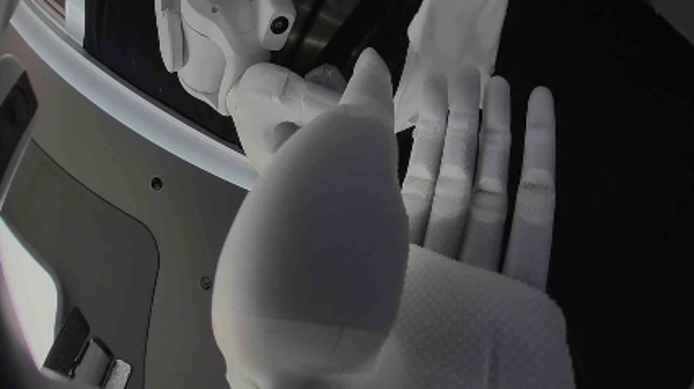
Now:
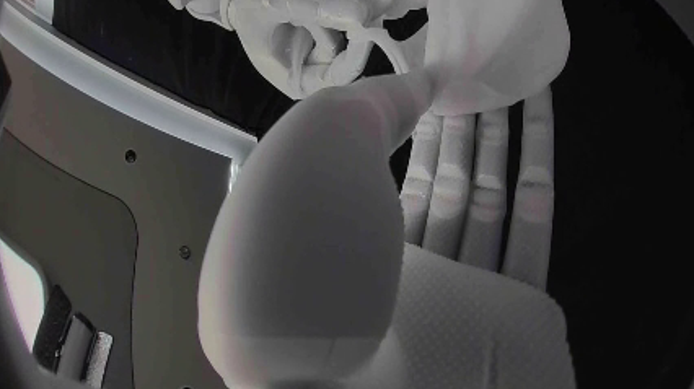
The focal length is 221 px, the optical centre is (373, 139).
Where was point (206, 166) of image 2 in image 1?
[230, 200]
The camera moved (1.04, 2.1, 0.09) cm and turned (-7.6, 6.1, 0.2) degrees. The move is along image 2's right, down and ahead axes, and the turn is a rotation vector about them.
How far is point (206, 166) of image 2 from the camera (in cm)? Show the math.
Same point in image 1: (230, 200)
Lens distortion: too large to triangulate
Depth ≈ 114.5 cm
